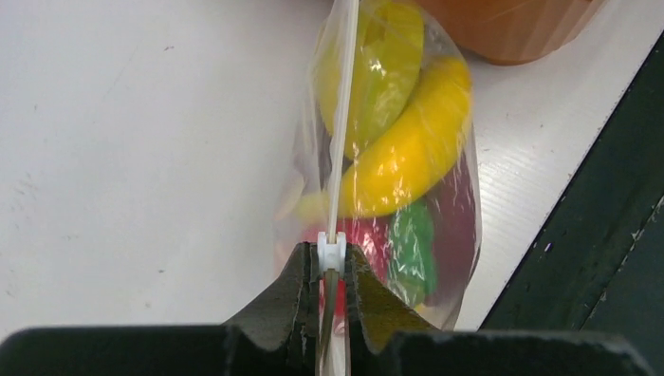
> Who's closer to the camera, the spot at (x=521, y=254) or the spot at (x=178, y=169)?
the spot at (x=521, y=254)
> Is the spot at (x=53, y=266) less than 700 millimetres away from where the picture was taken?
yes
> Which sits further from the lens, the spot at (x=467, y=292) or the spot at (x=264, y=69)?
the spot at (x=264, y=69)
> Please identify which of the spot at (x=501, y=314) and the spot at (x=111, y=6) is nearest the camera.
the spot at (x=501, y=314)
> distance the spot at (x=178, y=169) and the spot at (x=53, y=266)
174 millimetres
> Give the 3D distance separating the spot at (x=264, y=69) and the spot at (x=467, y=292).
282 millimetres
